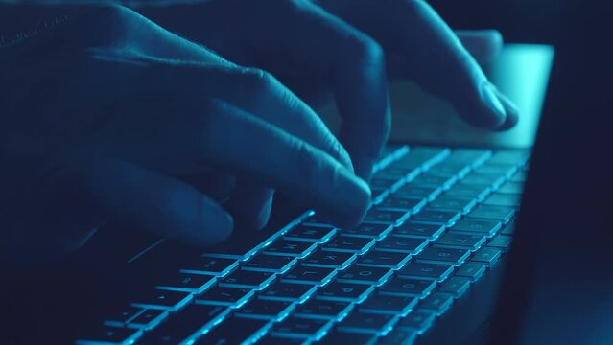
From the camera, how far is the keyboard key @ 301,328?
The depth of the keyboard key @ 301,328 is 37.3 centimeters.
Sanity check: how long is the keyboard key @ 301,328 really?
The true length of the keyboard key @ 301,328, not its pixel size, is 1.5 centimeters.
How long does the backlit key @ 388,305 measure from end to end?
The physical length of the backlit key @ 388,305 comes to roughly 1.5 centimeters.
